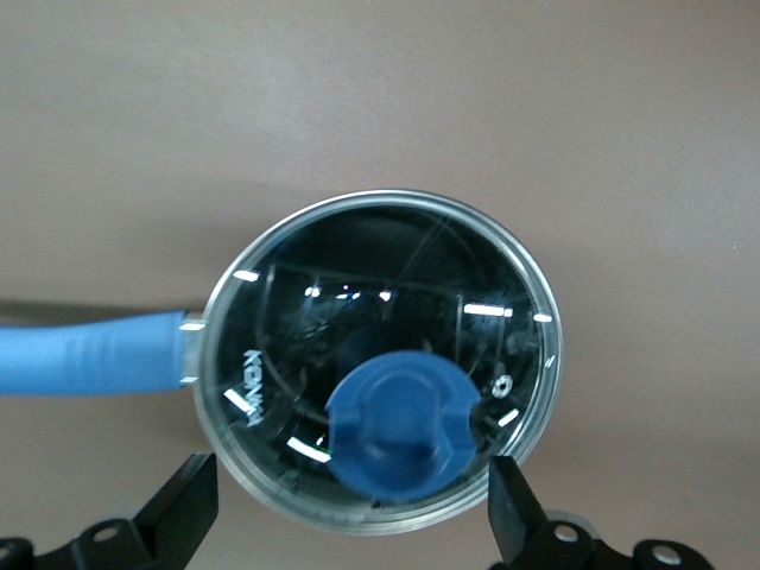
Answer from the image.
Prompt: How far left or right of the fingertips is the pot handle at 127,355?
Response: Left by 10.4 cm

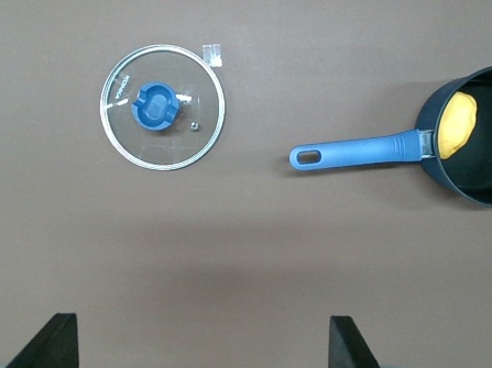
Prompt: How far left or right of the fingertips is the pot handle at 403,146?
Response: Right by 21.0 cm

